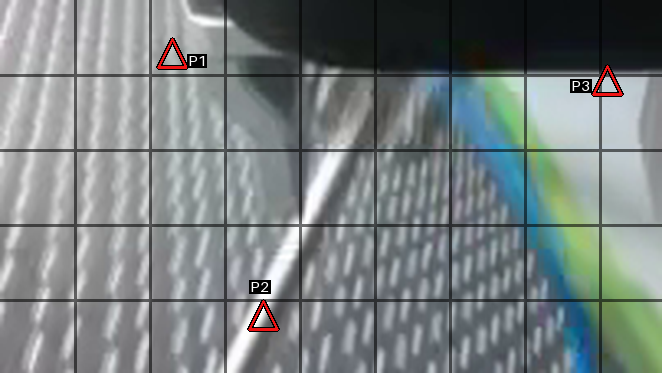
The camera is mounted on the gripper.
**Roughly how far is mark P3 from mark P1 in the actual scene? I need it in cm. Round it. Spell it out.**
Forty-nine centimetres

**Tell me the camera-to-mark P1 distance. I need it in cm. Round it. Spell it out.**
Forty-seven centimetres

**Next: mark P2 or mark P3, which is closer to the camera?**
Mark P2

